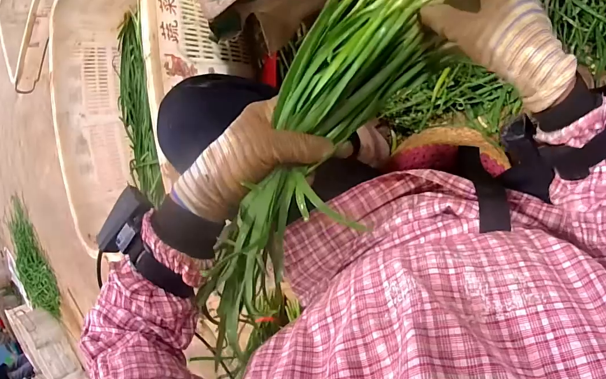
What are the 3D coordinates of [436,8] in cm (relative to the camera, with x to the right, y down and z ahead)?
(10.1, -14.2, 23.8)

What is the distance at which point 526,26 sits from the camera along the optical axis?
0.622ft

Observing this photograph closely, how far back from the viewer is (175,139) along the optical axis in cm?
40.9

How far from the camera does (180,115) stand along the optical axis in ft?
1.313

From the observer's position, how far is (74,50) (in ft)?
2.502

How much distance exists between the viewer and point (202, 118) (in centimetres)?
40.5

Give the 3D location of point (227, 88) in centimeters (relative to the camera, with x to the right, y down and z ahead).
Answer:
(-9.1, -11.5, 39.9)

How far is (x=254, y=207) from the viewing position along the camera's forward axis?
30.9cm

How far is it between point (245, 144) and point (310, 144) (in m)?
0.056

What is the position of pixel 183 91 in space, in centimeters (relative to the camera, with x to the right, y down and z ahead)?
(-14.4, -11.0, 39.2)

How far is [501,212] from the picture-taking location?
305 mm

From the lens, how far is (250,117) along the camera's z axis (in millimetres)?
314

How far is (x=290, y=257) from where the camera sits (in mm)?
426
